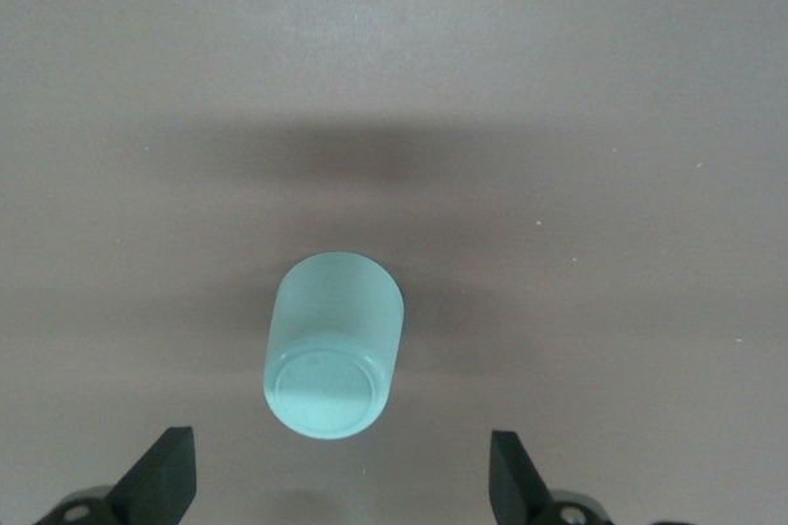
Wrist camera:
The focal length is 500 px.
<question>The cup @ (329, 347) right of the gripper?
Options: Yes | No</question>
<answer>No</answer>
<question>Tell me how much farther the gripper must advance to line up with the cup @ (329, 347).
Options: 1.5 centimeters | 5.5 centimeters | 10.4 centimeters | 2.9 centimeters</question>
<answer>5.5 centimeters</answer>
